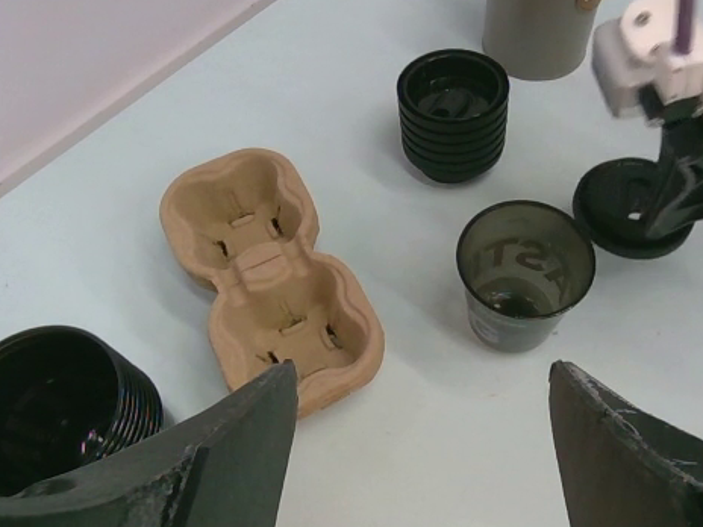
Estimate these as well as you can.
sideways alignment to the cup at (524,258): 7.2 cm right
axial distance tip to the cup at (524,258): 21.7 cm
